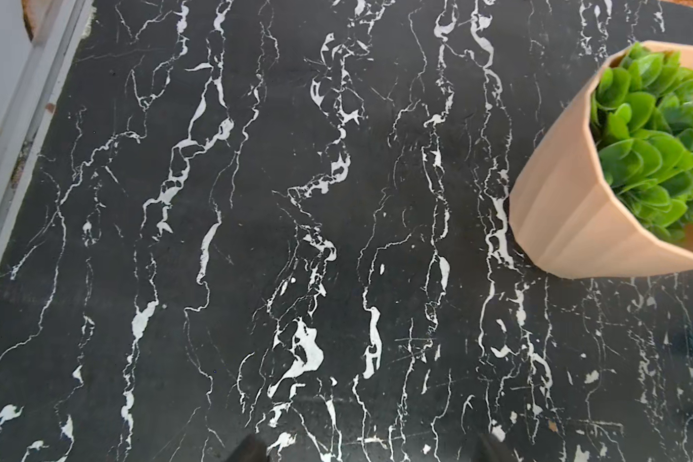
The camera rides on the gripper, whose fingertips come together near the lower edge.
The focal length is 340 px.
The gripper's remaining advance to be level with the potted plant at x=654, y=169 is 128 millimetres.
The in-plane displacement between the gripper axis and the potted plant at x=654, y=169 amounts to 157 millimetres right and 45 millimetres up.
